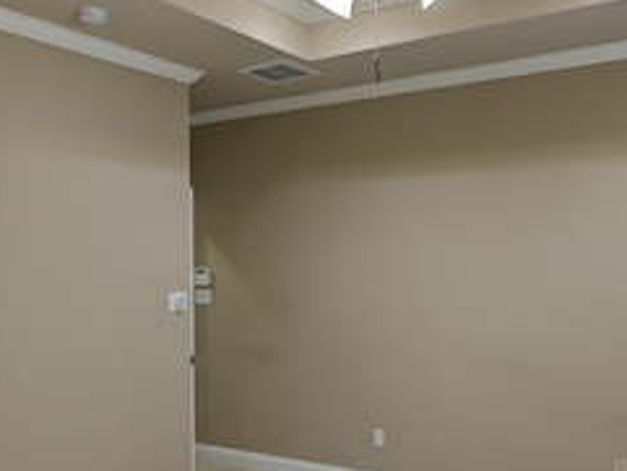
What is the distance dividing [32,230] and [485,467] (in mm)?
3130

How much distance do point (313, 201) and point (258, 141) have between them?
712mm

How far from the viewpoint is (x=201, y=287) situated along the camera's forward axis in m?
6.21

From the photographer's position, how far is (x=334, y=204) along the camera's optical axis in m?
5.55

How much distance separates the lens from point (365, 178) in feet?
17.8

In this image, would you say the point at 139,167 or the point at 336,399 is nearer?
the point at 139,167

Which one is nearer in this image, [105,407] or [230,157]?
[105,407]

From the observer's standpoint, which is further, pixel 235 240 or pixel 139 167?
pixel 235 240

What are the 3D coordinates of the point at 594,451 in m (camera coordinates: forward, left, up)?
(4.46, -1.67, -1.29)

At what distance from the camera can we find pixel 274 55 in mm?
4627

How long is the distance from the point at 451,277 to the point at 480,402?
0.83 metres

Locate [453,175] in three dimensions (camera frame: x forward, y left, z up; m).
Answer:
(5.04, -0.93, 0.39)

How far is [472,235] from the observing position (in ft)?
16.3

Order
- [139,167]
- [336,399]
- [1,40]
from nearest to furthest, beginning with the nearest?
[1,40], [139,167], [336,399]

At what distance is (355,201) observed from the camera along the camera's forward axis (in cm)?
546

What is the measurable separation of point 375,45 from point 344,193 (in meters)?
1.37

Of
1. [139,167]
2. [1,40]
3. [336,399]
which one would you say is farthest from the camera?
[336,399]

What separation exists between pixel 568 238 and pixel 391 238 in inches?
47.6

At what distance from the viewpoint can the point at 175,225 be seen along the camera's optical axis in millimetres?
4828

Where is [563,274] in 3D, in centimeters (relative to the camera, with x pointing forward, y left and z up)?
(462, -152, -24)

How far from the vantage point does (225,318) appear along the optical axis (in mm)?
6054

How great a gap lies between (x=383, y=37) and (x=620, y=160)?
156 centimetres

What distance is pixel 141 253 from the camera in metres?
4.57
